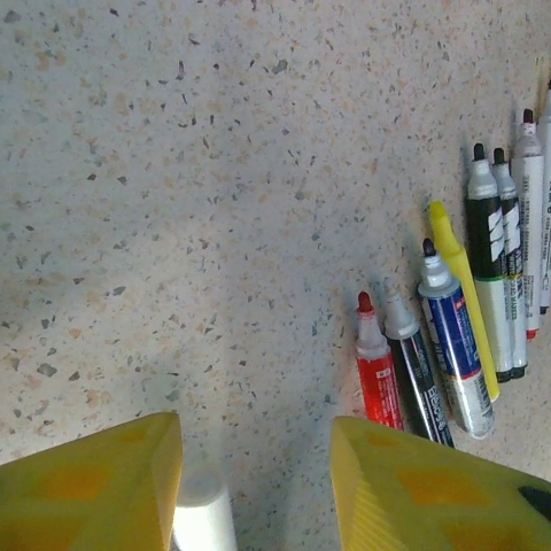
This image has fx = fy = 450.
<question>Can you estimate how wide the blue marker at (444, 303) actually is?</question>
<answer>approx. 2 cm</answer>
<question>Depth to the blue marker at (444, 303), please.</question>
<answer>approx. 20 cm</answer>
